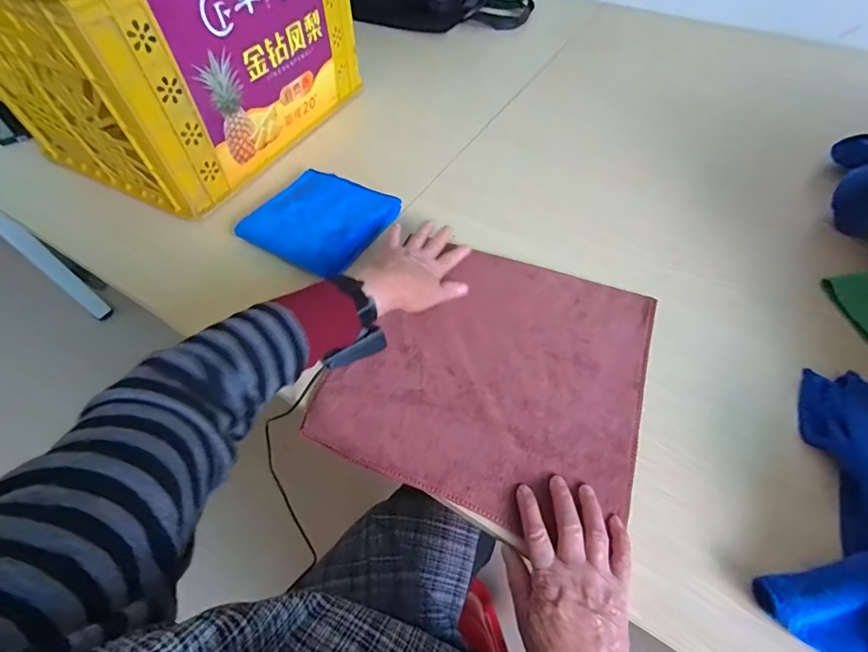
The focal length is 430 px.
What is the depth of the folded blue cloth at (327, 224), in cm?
61.1
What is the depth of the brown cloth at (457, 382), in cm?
48.5
